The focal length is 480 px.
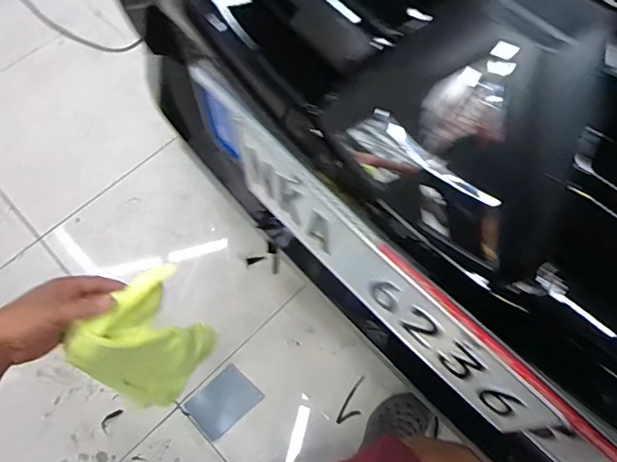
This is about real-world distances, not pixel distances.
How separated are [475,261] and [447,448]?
47.8 centimetres

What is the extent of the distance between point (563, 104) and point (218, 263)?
1081 mm

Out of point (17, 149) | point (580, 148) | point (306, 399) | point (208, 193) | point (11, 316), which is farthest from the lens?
point (17, 149)

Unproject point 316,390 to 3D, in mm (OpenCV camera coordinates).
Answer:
(18, 374, 1135)

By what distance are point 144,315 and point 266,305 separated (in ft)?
2.115

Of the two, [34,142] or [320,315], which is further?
[34,142]

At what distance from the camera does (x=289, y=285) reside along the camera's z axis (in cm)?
121.4

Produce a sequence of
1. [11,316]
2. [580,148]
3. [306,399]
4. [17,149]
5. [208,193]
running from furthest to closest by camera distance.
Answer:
[17,149] → [208,193] → [306,399] → [11,316] → [580,148]

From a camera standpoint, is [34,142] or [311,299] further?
[34,142]

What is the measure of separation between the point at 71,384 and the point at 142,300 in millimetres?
769

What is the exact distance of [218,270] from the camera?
126.7cm

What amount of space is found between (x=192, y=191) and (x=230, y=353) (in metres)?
0.467

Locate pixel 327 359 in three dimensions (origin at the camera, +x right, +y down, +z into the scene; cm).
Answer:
(4.6, 30.6, 115.2)

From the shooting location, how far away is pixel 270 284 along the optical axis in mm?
1232

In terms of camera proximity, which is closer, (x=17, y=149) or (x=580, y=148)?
(x=580, y=148)

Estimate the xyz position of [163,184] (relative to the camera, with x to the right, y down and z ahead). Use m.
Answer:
(-0.416, -0.134, 1.383)

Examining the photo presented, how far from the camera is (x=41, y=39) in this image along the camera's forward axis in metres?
1.637

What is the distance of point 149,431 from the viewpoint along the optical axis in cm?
111.3

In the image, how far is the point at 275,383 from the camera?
1.144 meters

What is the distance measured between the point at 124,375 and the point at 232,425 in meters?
0.563

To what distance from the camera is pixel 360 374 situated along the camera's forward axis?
1.130 meters

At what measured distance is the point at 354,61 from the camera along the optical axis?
14.40 inches

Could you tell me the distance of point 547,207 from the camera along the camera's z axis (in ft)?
0.963
